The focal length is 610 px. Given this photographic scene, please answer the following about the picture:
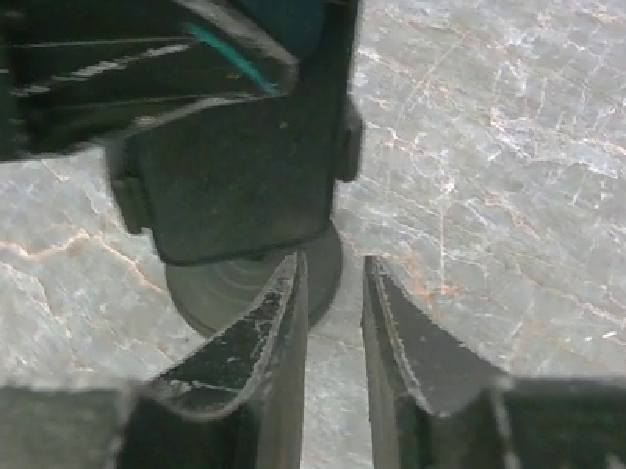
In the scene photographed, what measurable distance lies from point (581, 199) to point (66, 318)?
0.351 metres

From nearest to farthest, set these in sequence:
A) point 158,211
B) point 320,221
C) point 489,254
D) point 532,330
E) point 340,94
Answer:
point 340,94
point 158,211
point 320,221
point 532,330
point 489,254

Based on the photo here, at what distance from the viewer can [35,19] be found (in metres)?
0.139

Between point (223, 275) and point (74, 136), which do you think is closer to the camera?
point (74, 136)

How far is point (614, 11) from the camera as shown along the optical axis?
478 millimetres

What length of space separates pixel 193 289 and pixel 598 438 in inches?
14.60

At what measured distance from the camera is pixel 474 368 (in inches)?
3.30

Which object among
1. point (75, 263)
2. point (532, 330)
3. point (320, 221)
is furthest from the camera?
point (75, 263)

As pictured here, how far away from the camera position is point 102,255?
0.425 m

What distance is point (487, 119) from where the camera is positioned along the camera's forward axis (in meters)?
0.444

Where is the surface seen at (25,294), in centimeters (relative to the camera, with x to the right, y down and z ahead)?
(-19.0, 3.9, 41.8)

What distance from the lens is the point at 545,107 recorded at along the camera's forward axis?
444 mm

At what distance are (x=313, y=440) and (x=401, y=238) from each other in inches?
5.44

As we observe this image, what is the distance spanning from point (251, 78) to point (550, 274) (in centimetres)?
28.1

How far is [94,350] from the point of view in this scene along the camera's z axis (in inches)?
15.62

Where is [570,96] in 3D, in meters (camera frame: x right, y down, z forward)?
(0.195, -0.105, 0.446)

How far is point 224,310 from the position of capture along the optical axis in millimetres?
384

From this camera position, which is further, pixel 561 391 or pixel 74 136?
pixel 74 136

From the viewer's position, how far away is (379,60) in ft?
1.568

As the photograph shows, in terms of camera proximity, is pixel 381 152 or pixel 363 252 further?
pixel 381 152

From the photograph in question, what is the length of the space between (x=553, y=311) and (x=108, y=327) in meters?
0.281

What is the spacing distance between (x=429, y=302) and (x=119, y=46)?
0.923 ft

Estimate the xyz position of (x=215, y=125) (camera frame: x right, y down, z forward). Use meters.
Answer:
(-0.032, -0.036, 0.203)
